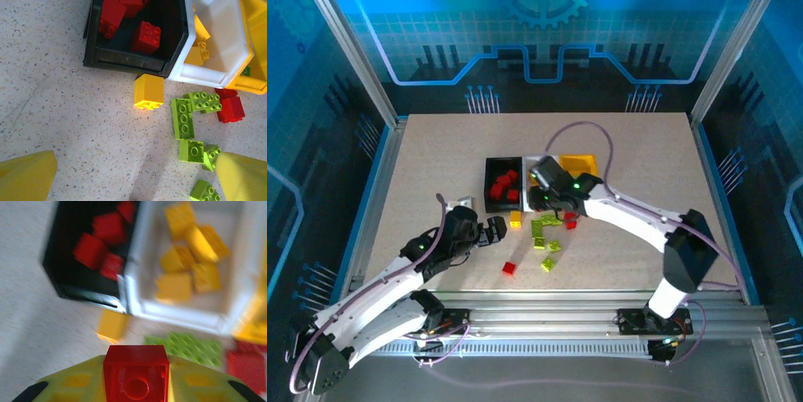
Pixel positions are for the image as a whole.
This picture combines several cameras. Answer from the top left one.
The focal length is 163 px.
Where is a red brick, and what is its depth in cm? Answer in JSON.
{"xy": [229, 108], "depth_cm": 28.3}
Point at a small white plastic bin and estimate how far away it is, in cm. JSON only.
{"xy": [204, 76], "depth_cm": 25.8}
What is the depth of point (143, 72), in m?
0.22
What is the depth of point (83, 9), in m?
0.24
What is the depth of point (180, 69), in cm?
23.2
